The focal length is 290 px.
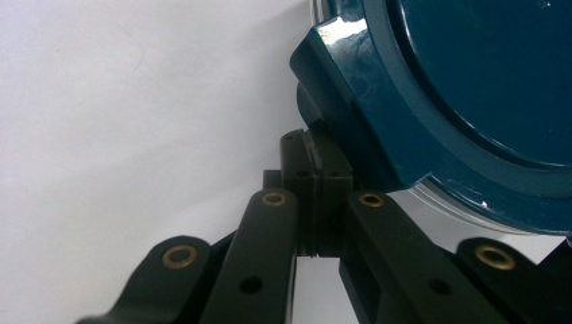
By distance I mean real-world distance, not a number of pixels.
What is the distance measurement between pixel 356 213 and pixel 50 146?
0.399ft

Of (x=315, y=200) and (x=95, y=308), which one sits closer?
(x=315, y=200)

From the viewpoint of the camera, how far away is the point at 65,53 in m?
0.123

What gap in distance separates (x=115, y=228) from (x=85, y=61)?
7.3cm

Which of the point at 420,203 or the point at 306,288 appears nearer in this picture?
the point at 306,288

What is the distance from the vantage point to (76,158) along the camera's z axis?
118mm

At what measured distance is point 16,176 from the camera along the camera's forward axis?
11.2 cm

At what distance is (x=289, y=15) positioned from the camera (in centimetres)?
15.0

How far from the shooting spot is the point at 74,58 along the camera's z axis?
0.124 m

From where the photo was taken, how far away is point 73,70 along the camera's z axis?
12.3 cm

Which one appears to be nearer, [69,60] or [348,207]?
[348,207]

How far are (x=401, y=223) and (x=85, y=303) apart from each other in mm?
118

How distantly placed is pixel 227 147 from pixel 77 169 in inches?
2.39

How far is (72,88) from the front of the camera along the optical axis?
12.2 centimetres

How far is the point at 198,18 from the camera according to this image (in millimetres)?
139

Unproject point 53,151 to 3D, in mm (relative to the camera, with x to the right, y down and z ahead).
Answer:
(-93, -4, 116)

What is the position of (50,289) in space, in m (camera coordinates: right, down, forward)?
(-0.088, 0.048, 0.109)
